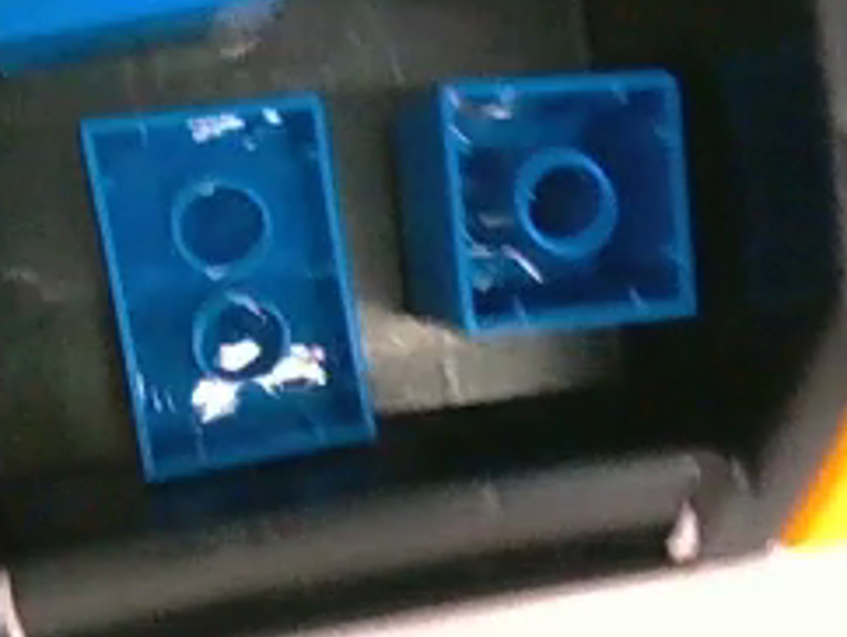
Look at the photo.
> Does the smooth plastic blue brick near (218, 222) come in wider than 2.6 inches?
no
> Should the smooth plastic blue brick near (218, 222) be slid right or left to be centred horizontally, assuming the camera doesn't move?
right
